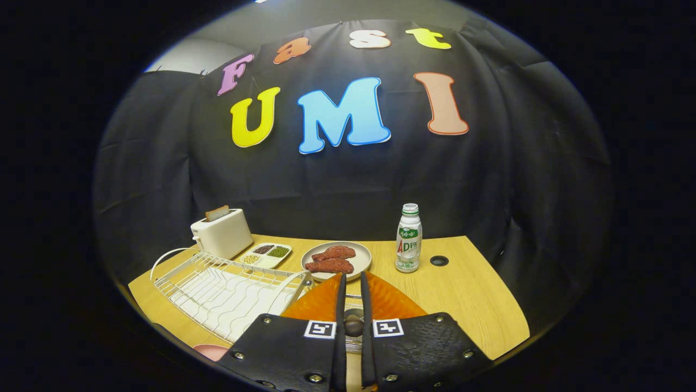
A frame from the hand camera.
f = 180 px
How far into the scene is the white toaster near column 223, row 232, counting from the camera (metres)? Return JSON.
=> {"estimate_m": 0.487}
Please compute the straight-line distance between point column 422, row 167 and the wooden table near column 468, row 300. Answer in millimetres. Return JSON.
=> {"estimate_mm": 458}
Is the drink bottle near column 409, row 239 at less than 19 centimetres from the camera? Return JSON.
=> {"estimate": false}
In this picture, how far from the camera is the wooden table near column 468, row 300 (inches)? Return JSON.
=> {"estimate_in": 9.4}
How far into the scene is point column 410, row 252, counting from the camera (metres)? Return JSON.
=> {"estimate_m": 0.371}
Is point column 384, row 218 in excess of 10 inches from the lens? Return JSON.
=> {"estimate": true}
